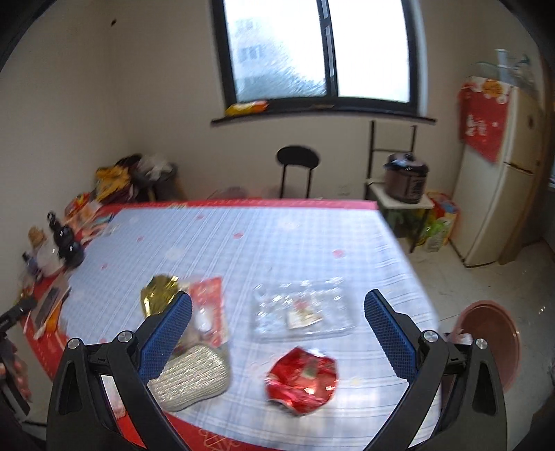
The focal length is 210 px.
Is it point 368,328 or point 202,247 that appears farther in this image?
point 202,247

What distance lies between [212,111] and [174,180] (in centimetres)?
54.9

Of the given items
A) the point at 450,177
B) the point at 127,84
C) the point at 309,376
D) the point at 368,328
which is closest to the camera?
the point at 309,376

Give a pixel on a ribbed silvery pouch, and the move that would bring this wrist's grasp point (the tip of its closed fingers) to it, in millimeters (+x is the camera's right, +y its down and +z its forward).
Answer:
(190, 377), offset (-130, 184, 118)

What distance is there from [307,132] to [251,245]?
1010mm

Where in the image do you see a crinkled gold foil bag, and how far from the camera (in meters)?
(157,293), 0.312 meters

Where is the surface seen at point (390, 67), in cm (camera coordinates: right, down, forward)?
(80.3, -115.0, 100.7)

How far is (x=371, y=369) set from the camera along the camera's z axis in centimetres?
25.6

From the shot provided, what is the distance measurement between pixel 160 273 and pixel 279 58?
4.532 feet

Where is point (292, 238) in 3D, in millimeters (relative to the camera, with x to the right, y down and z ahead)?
(39, 19, 530)

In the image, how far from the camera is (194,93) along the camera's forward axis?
3.600ft

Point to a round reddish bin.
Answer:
(488,343)

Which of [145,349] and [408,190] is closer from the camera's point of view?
[145,349]

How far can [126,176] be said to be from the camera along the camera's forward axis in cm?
107.0

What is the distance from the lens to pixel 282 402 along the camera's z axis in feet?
0.67

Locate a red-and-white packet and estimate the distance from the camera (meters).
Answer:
(207, 305), 0.339 meters

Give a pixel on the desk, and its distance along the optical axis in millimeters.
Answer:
(277,236), 545 millimeters

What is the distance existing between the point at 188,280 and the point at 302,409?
1.192ft

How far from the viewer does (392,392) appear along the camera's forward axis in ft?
0.69

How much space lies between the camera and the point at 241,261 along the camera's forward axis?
48.5 cm

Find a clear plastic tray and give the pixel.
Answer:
(303, 313)

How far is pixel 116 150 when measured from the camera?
3.787 ft

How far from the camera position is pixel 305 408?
197 mm
